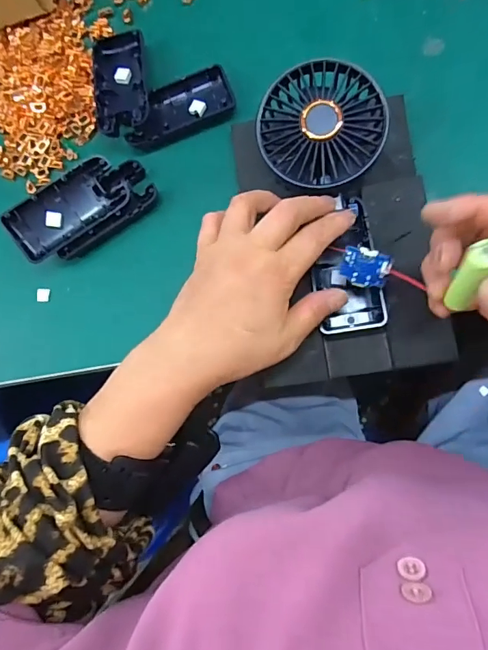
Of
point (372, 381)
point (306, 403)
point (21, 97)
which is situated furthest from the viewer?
point (372, 381)

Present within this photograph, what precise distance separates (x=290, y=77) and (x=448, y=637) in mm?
323

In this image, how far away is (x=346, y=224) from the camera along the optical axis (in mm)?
299

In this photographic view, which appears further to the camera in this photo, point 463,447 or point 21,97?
point 463,447

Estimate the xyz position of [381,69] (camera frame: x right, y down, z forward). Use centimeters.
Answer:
(11.1, -20.7, 36.4)

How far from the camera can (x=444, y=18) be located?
1.189 feet

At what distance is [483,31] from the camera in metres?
0.356

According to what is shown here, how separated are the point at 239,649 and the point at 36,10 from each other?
19.59 inches

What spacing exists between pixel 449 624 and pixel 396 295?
0.623 feet

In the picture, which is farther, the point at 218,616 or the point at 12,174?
the point at 12,174

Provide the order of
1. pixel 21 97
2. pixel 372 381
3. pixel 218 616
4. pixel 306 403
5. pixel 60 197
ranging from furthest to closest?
pixel 372 381
pixel 306 403
pixel 21 97
pixel 60 197
pixel 218 616

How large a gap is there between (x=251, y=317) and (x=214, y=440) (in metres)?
0.108

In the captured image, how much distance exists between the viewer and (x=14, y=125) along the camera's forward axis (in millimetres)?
393

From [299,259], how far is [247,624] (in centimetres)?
18.9

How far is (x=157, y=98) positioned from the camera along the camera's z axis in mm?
380

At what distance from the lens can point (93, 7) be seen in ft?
1.321

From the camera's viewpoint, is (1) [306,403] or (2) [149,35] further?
(1) [306,403]

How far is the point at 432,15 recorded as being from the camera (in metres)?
0.365

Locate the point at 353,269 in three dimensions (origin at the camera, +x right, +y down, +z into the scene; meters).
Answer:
(0.073, -0.037, 0.297)

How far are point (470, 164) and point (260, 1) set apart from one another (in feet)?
0.755

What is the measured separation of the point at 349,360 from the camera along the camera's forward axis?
318 millimetres

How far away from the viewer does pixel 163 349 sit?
0.862 ft

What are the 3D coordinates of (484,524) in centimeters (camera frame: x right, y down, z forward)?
(13.4, 11.2, 25.1)
